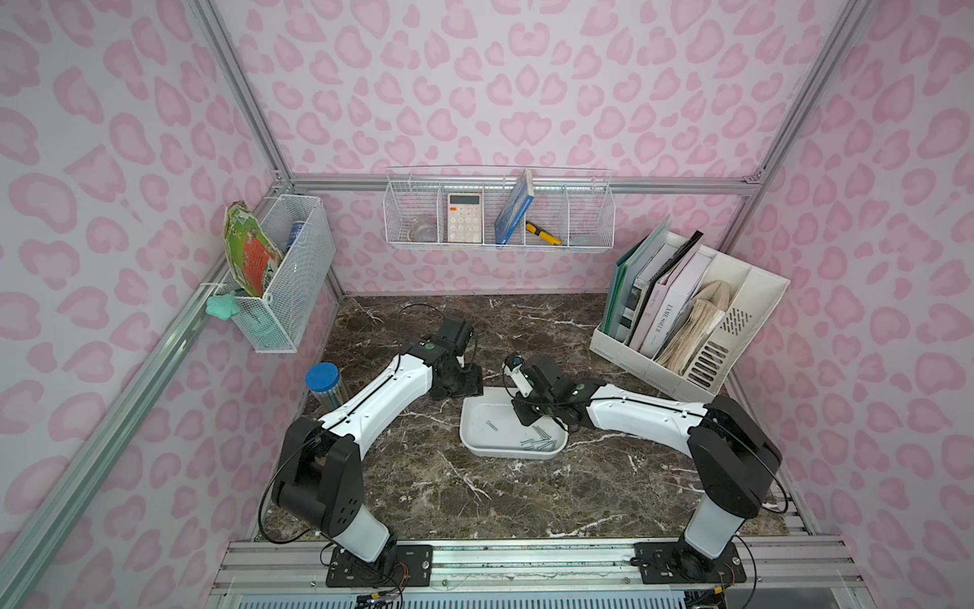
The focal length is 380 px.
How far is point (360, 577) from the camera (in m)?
0.685
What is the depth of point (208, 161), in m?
0.736
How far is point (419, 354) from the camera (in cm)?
61.2
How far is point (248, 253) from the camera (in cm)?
75.7
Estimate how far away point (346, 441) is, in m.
0.450
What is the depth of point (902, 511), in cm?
66.4
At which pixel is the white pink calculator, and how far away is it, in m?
(464, 210), 0.971 m
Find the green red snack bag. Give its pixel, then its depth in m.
(251, 252), 0.768 m
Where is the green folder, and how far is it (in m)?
(627, 269), 0.842 m
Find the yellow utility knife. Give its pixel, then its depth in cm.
(531, 228), 100.5 cm
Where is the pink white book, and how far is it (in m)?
(680, 282), 0.889 m
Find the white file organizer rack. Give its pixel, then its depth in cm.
(722, 327), 105.4 cm
